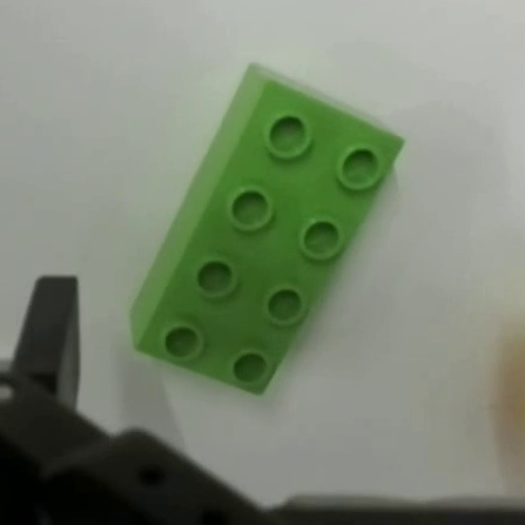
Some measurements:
In the real world, how wide is the green brick seen at x=264, y=236? Round it. Approx. 4 cm.
What is the real-world size of the green brick seen at x=264, y=236 at its longest? Round it. Approx. 7 cm.
From the camera, how far is the green brick seen at x=264, y=236? Round it. Approx. 18 cm.
